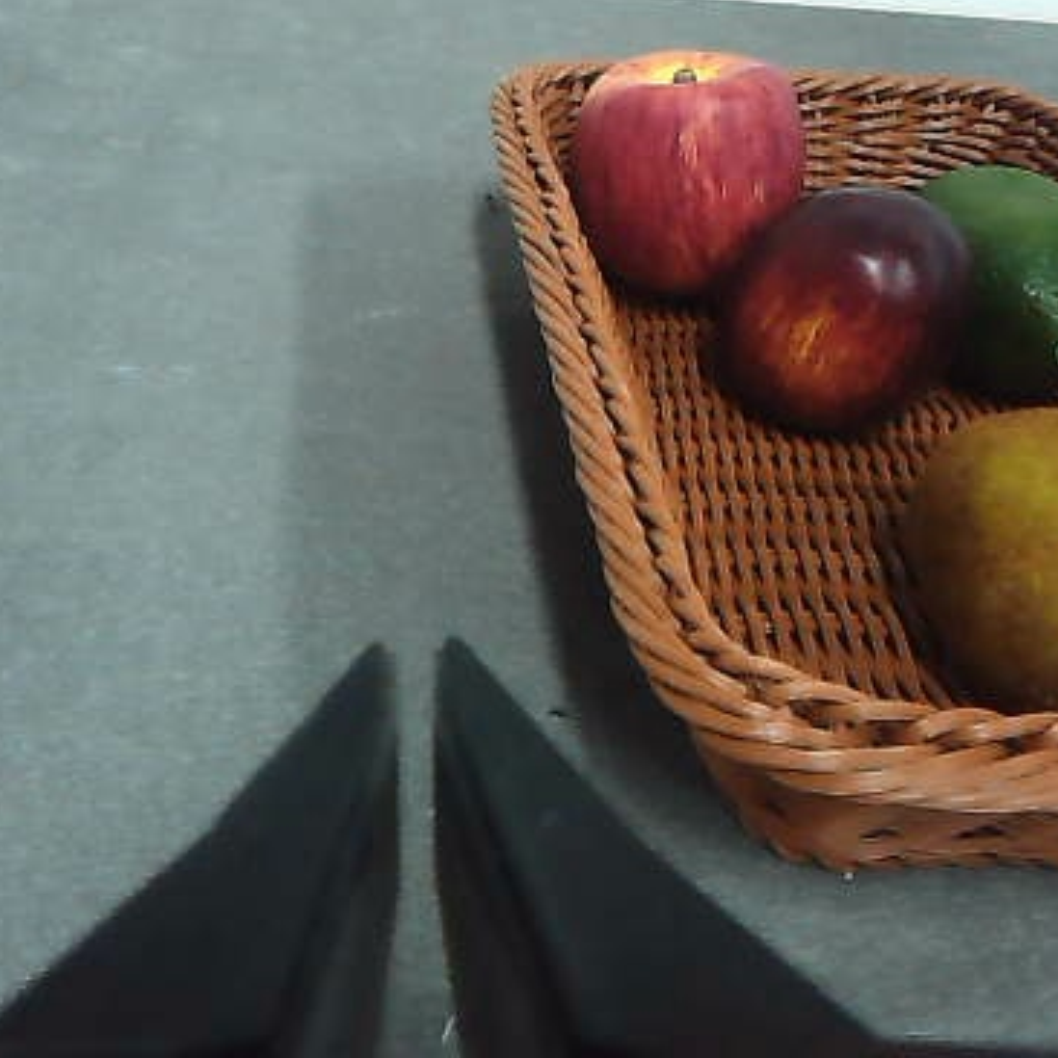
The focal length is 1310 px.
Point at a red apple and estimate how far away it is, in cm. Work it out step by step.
Location: (686, 171)
Edge pixels: (687, 53), (687, 296)
Apparent size = 296 − 53 = 243 px
Physical size ≈ 7.2 cm
Depth = focal length × physical size / apparent size = 1310 × 7.2 / 243 = 38.8 cm
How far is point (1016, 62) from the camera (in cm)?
67.6
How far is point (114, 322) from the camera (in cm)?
39.0
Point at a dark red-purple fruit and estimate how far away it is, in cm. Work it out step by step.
Location: (845, 304)
Edge pixels: (753, 404), (943, 214)
Apparent size = √((943 − 753)² + (404 − 214)²) = 269 px
Physical size ≈ 6.8 cm
Depth = focal length × physical size / apparent size = 1310 × 6.8 / 269 = 33.1 cm
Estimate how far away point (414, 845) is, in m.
0.24
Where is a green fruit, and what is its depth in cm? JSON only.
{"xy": [1033, 276], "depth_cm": 34.6}
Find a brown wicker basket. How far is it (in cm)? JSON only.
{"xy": [614, 429], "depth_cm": 26.2}
